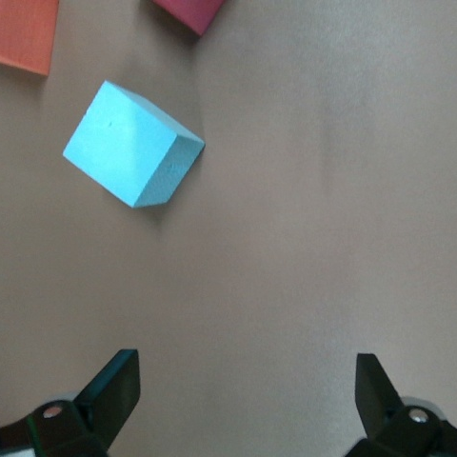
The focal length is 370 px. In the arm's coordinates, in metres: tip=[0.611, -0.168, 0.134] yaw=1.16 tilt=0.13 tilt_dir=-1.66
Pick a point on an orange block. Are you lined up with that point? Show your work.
Orange block: pixel (11, 32)
Going straight down, the gripper lands at: (279, 286)
Gap right in the picture ≈ -0.184 m
Gap up in the picture ≈ 0.196 m
Picture right, in the arm's axes = (cos(yaw), sin(yaw)) = (cos(1.16), sin(1.16)) = (0.399, 0.917)
Picture up, in the arm's axes = (-sin(yaw), cos(yaw)) = (-0.917, 0.399)
Move = gap right × picture right + gap up × picture up = -0.184 × (0.399, 0.917) + 0.196 × (-0.917, 0.399) = (-0.253, -0.091) m
Target = tip + move = (0.611, -0.168) + (-0.253, -0.091) = (0.358, -0.259) m
Distance to move = √((-0.253)² + (-0.091)²) = 0.269 m
Lined up (within 0.02 m)? 0.269 ≥ 0.02, so no
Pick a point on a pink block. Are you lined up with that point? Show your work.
Pink block: pixel (197, 18)
Going straight down, the gripper lands at: (279, 286)
Gap right in the picture ≈ -0.052 m
Gap up in the picture ≈ 0.203 m
Picture right, in the arm's axes = (cos(yaw), sin(yaw)) = (cos(1.16), sin(1.16)) = (0.399, 0.917)
Picture up, in the arm's axes = (-sin(yaw), cos(yaw)) = (-0.917, 0.399)
Move = gap right × picture right + gap up × picture up = -0.052 × (0.399, 0.917) + 0.203 × (-0.917, 0.399) = (-0.207, 0.033) m
Target = tip + move = (0.611, -0.168) + (-0.207, 0.033) = (0.404, -0.135) m
Distance to move = √((-0.207)² + 0.033²) = 0.210 m
Lined up (within 0.02 m)? 0.210 ≥ 0.02, so no
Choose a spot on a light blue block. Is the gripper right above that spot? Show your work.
Light blue block: pixel (126, 143)
Going straight down, the gripper lands at: (279, 286)
Gap right in the picture ≈ -0.093 m
Gap up in the picture ≈ 0.112 m
Picture right, in the arm's axes = (cos(yaw), sin(yaw)) = (cos(1.16), sin(1.16)) = (0.399, 0.917)
Picture up, in the arm's axes = (-sin(yaw), cos(yaw)) = (-0.917, 0.399)
Move = gap right × picture right + gap up × picture up = -0.093 × (0.399, 0.917) + 0.112 × (-0.917, 0.399) = (-0.140, -0.041) m
Target = tip + move = (0.611, -0.168) + (-0.140, -0.041) = (0.471, -0.209) m
Distance to move = √((-0.140)² + (-0.041)²) = 0.146 m
Lined up (within 0.02 m)? 0.146 ≥ 0.02, so no
